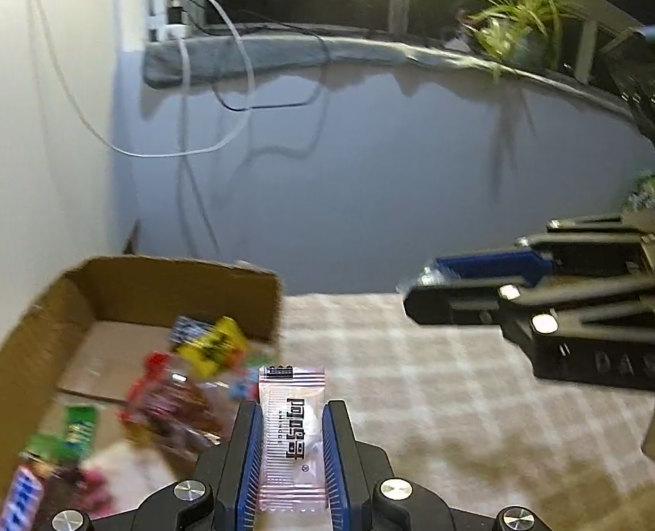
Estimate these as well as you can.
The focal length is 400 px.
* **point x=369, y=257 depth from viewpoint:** 833 millimeters
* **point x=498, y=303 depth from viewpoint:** 136 millimeters
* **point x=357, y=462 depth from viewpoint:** 85 millimeters
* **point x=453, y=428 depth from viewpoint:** 249 millimeters
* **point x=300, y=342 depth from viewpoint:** 301 millimeters
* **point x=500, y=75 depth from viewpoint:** 649 millimeters
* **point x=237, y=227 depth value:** 751 millimeters
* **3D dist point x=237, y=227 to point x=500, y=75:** 584 millimeters
